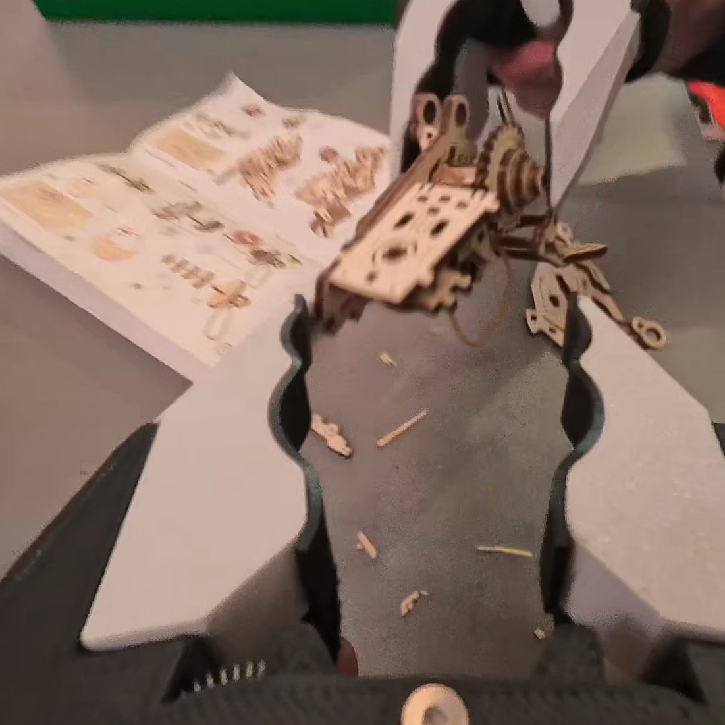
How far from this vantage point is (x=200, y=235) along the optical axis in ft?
0.912

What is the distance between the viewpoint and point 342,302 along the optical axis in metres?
0.160

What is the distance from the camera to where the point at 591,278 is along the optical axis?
0.268 m

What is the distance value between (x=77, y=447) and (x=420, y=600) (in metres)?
0.151

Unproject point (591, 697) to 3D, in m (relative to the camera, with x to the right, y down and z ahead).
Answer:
(0.022, 0.032, 0.049)

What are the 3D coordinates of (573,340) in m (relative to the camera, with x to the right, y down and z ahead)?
(0.050, -0.005, 0.118)

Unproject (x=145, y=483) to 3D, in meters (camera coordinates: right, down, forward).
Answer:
(-0.031, 0.018, 0.085)

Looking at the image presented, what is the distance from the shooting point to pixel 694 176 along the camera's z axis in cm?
30.9

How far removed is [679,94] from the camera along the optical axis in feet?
1.164

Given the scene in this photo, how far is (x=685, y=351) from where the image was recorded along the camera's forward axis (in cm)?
24.1

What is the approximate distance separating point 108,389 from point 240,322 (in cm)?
6.3

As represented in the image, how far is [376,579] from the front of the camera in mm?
199

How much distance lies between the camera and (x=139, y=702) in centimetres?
5.9

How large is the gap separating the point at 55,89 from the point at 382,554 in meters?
0.360

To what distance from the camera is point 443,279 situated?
5.84 inches
